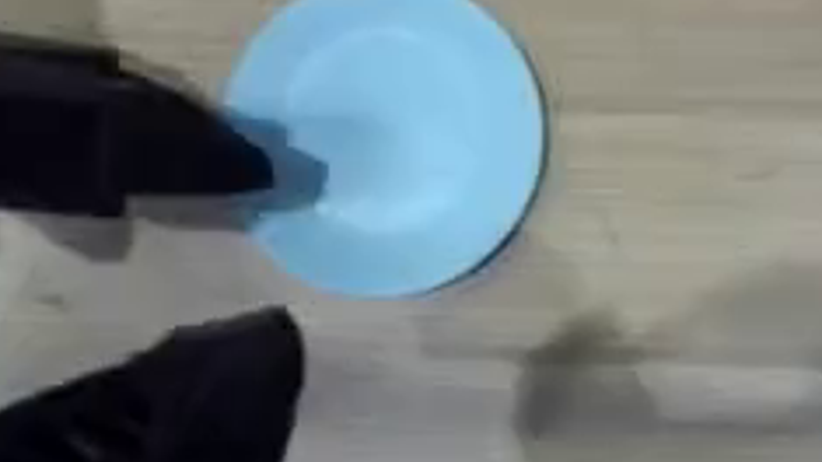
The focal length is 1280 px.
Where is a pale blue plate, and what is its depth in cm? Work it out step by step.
Location: (400, 124)
Edges: (235, 63), (526, 208)
Size in the image = sqrt((526 - 235)^2 + (208 - 63)^2) = 325 px
Actual size ≈ 11.7 cm
Distance = focal length * actual size / size in the image = 1280 * 11.7 / 325 = 46.1 cm
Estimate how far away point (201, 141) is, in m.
0.376
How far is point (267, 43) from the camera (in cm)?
45.6
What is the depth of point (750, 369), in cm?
44.7
